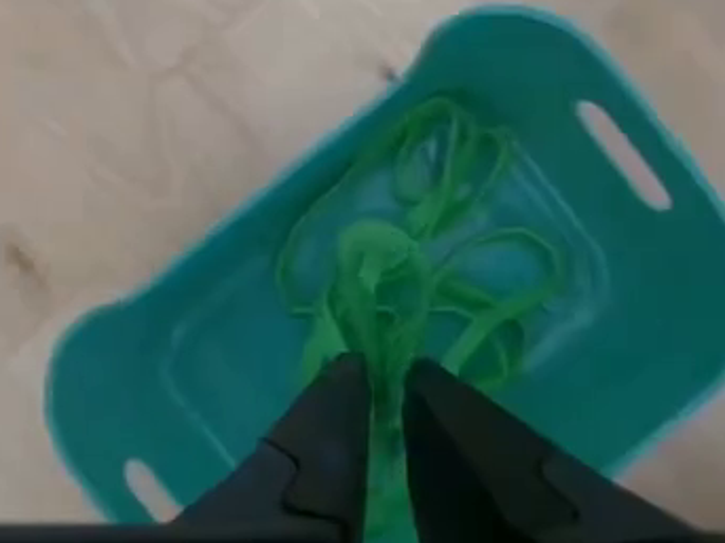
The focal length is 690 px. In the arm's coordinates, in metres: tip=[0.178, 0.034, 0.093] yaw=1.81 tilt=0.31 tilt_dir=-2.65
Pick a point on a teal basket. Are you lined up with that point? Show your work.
Teal basket: pixel (662, 282)
Going straight down, the gripper lands at: (386, 309)
Offset right in the picture ≈ 0.071 m
Offset up in the picture ≈ 0.010 m
Picture right, in the arm's axes = (cos(yaw), sin(yaw)) = (cos(1.81), sin(1.81)) = (-0.237, 0.972)
Picture up, in the arm's axes = (-sin(yaw), cos(yaw)) = (-0.972, -0.237)
Move = offset right × picture right + offset up × picture up = 0.071 × (-0.237, 0.972) + 0.010 × (-0.972, -0.237) = (-0.027, 0.067) m
New position = tip + move = (0.178, 0.034) + (-0.027, 0.067) = (0.151, 0.101) m
Distance to move = √((-0.027)² + 0.067²) = 0.072 m
Lined up (within 0.02 m)? 0.072 ≥ 0.02, so no
